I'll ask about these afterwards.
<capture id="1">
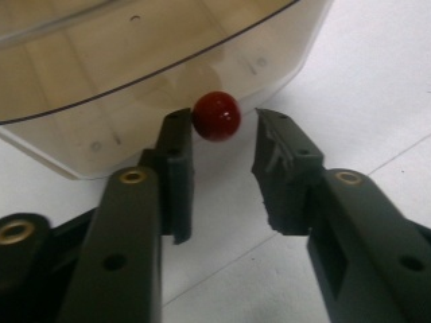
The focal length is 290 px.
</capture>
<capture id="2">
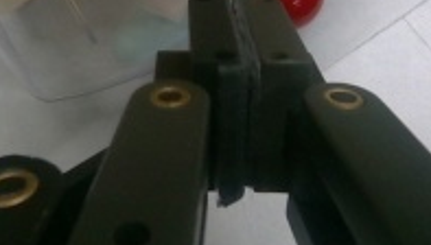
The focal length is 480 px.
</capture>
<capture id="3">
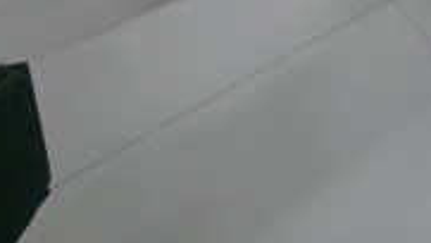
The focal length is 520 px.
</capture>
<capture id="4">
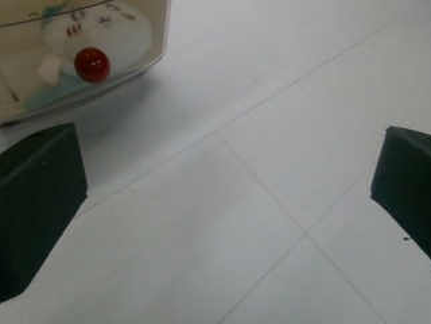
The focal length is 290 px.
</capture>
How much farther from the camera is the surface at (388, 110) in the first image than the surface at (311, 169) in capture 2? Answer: 80 millimeters
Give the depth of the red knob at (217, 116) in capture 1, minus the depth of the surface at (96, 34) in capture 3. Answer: -88 millimeters
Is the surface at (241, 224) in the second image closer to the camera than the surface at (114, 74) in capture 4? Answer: Yes
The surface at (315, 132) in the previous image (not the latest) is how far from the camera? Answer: ~176 millimeters
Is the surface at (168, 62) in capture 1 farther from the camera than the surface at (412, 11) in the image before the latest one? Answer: No
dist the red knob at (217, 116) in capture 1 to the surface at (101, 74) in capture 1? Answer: ~90 millimeters
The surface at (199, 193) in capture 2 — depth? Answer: ~63 millimeters
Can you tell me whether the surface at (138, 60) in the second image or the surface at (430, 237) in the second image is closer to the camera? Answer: The surface at (430, 237) in the second image
